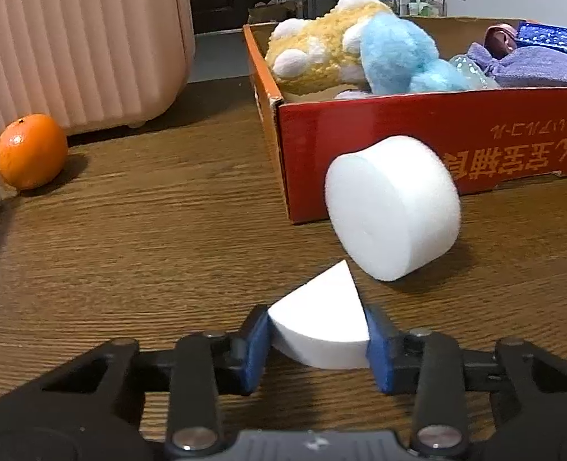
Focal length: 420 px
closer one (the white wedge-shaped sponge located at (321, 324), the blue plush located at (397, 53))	the white wedge-shaped sponge
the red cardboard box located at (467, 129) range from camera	0.202 m
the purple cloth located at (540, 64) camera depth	0.233 m
